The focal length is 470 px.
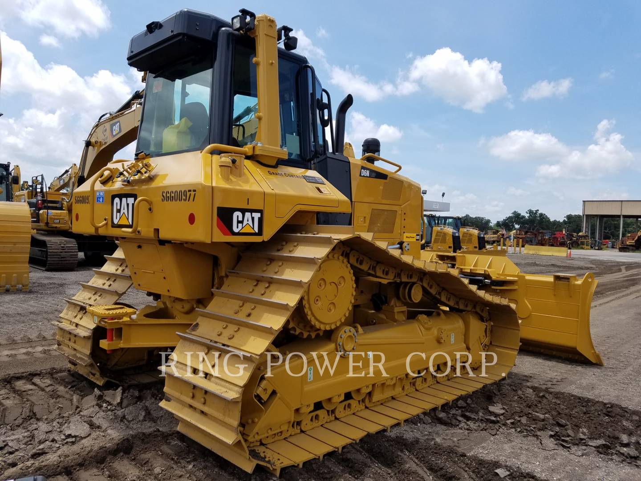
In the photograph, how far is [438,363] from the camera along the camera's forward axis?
16.4 feet

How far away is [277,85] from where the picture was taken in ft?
12.4

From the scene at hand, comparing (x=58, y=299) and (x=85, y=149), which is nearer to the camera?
(x=58, y=299)

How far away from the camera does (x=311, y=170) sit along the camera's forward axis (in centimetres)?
426

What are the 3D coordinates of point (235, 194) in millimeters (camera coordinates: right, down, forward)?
(-585, -313, 3246)

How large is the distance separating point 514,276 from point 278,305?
15.0 ft

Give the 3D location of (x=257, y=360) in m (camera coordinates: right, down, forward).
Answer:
(-0.39, 0.74, 2.92)

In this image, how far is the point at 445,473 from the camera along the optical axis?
132 inches

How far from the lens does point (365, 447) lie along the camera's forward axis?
3.66m

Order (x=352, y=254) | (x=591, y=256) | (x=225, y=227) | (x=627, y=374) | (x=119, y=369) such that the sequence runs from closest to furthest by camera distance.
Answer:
(x=225, y=227) < (x=352, y=254) < (x=119, y=369) < (x=627, y=374) < (x=591, y=256)

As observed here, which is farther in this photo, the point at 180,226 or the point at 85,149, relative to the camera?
the point at 85,149

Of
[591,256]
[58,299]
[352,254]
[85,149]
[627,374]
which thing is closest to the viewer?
[352,254]

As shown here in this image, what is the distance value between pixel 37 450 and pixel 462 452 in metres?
3.13

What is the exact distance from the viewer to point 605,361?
6.35 m

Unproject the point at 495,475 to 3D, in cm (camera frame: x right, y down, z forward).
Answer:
(123, 166, 333)

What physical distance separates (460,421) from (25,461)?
345 centimetres

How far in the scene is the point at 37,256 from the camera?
14586mm

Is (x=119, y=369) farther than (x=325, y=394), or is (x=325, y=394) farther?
(x=119, y=369)

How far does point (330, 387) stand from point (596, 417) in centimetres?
265

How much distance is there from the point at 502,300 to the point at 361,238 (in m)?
2.71

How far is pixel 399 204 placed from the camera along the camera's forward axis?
5.51 m

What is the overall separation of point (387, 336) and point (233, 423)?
190cm

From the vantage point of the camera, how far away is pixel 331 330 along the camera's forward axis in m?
3.91
